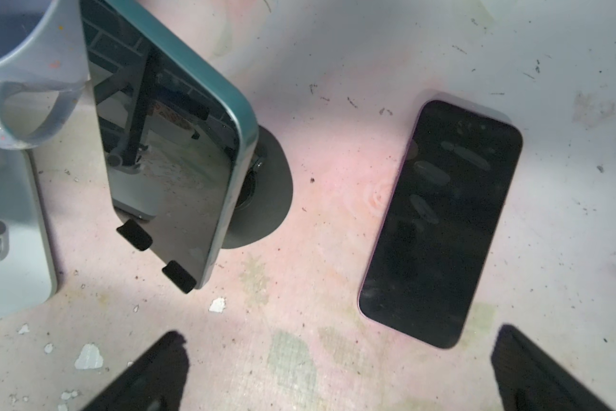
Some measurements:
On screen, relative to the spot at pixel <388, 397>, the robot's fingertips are higher.
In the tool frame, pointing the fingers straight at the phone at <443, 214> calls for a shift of 75 millimetres right and 40 millimetres down.
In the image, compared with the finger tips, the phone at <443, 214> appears higher.
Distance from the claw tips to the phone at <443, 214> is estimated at 143 millimetres.
